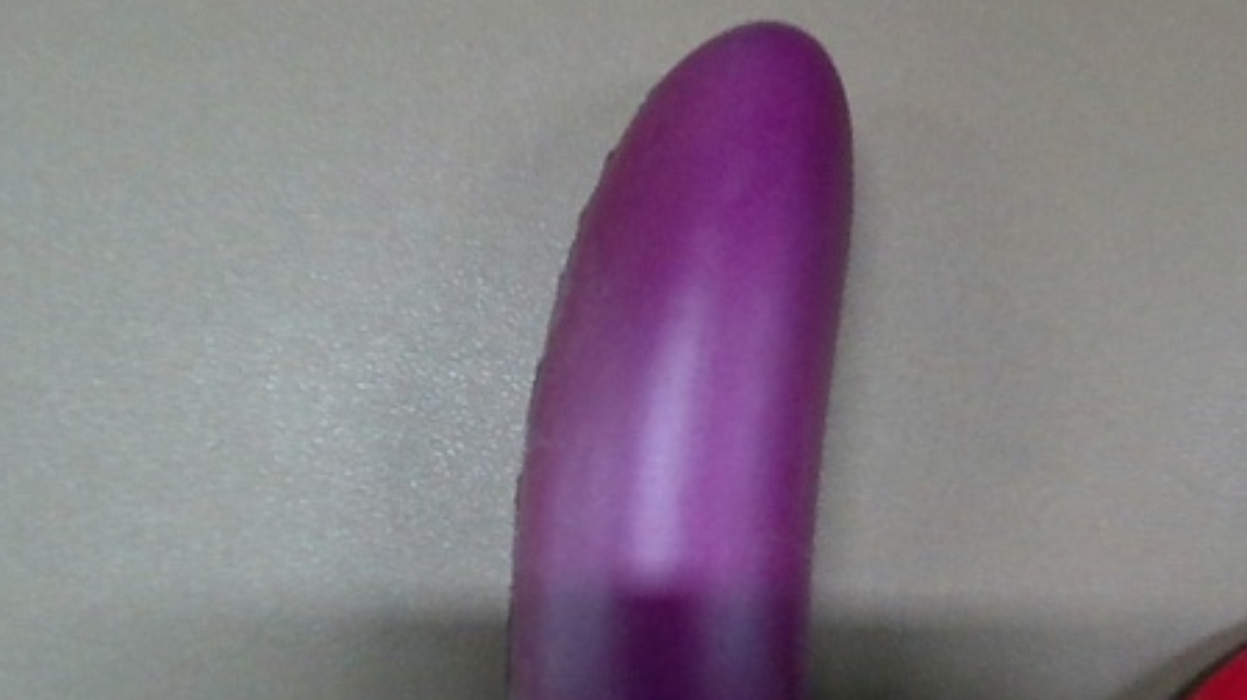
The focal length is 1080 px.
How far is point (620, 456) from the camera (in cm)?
11.7
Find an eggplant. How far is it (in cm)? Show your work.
Pixel: (667, 498)
Edge pixels: (518, 535), (813, 548)
Size in the image = sqrt((813 - 518)**2 + (548 - 535)**2) = 295 px
Physical size ~ 3.4 cm
Depth = focal length * physical size / size in the image = 1080 * 3.4 / 295 = 12.4 cm
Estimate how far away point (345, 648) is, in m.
0.159
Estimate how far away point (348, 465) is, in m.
0.162
